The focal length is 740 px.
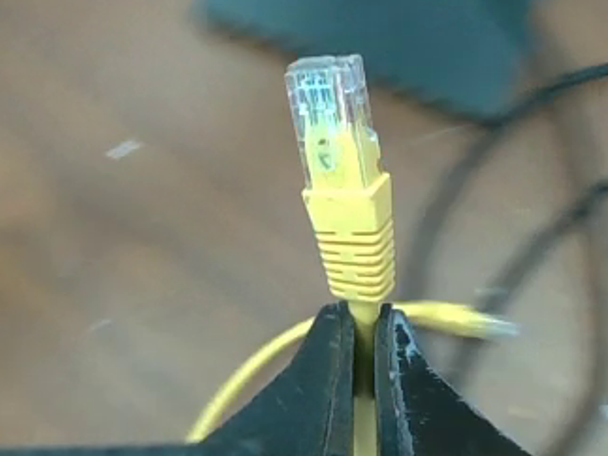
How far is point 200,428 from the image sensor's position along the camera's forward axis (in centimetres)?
36.0

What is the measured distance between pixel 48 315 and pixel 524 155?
0.250 metres

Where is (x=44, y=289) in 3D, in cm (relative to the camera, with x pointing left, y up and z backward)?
(12.9, -3.1, -38.4)

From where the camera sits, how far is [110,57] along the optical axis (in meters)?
0.400

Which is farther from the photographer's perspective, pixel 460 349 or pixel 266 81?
pixel 266 81

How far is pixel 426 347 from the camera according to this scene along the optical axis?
0.352m

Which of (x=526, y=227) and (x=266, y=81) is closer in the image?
(x=526, y=227)

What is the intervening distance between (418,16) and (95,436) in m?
0.256

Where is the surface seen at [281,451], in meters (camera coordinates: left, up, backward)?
(0.002, -0.024, -0.080)

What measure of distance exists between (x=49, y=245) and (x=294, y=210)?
0.126m

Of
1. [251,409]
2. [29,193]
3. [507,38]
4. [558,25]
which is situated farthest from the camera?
[29,193]

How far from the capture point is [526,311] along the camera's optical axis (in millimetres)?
348

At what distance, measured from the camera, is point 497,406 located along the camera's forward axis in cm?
34.3

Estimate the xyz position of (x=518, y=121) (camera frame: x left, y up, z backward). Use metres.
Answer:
(-0.108, 0.053, -0.363)

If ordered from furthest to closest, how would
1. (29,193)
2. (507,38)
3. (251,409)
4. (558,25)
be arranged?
(29,193)
(558,25)
(507,38)
(251,409)

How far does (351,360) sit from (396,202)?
0.264 m

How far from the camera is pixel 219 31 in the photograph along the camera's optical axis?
39.4 cm

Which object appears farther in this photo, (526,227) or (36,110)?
(36,110)

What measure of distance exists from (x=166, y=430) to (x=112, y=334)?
54 millimetres

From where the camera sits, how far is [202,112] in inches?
15.26

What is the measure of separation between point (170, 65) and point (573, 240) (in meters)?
0.224

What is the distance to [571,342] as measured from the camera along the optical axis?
1.126 feet

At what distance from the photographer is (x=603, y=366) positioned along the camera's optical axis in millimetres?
339
